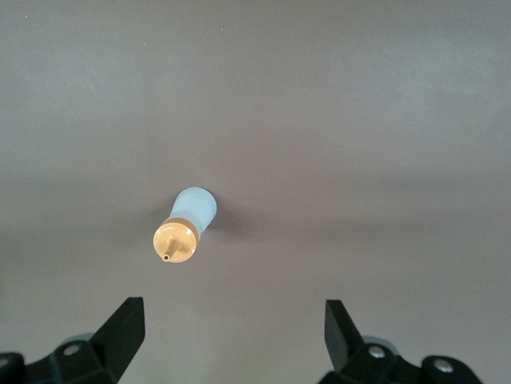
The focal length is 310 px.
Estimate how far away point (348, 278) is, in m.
0.564
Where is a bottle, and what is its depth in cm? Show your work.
Position in the image: (176, 238)
Edges: (169, 216), (201, 234)
Size in pixels = √((201 - 169)² + (234 - 216)²) = 37 px
Real size ≈ 4.5 cm
Distance = focal length × real size / size in pixels = 310 × 4.5 / 37 = 37.7 cm
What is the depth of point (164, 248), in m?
0.374
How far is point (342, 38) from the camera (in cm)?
46.6
